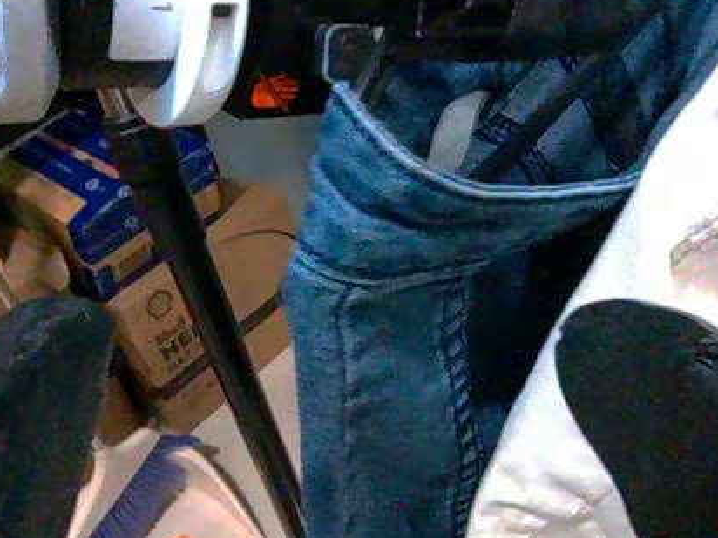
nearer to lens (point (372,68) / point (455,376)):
Point (372,68)
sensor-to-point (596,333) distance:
0.099 metres
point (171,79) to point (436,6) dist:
0.056 metres
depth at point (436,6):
0.142 metres
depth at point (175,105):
0.142 metres
